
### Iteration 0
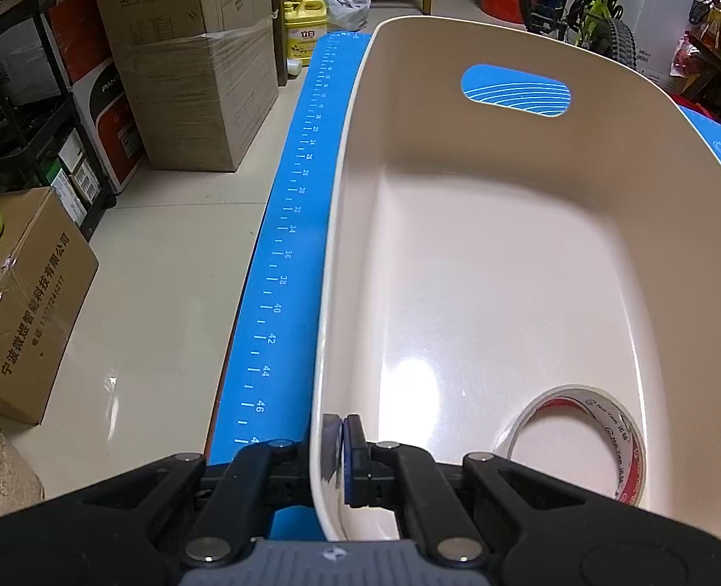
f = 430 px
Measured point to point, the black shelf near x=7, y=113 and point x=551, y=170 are 89.7 cm apart.
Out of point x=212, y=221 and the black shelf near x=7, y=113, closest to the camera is the black shelf near x=7, y=113.
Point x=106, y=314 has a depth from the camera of 74.9 cm.

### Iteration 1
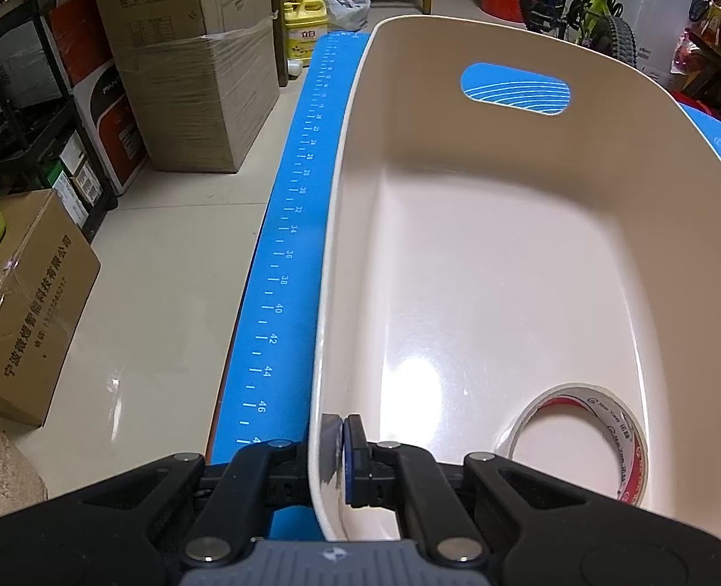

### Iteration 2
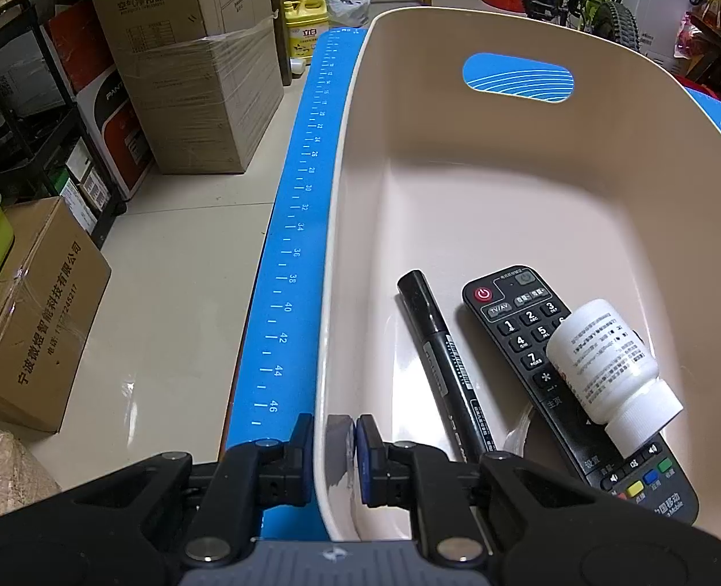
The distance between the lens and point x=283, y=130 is 109.5 cm.
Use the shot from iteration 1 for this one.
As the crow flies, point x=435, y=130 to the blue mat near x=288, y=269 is 14.7 cm.
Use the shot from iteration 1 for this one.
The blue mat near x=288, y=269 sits 25.1 cm from the camera.
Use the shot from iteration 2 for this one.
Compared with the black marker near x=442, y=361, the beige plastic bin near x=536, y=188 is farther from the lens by 8.5 cm.
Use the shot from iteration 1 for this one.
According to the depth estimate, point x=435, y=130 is 29.0 cm from the camera.
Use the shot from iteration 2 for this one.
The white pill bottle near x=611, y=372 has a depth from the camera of 14.0 cm.
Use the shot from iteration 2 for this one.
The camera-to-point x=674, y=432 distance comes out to 17.9 cm.
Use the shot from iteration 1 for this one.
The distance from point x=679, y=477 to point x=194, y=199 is 101.0 cm.
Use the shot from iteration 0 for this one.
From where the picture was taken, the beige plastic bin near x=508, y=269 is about 26.0 cm away.
